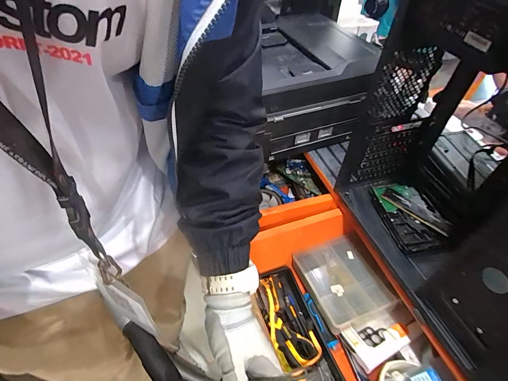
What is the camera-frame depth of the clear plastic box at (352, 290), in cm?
65.5
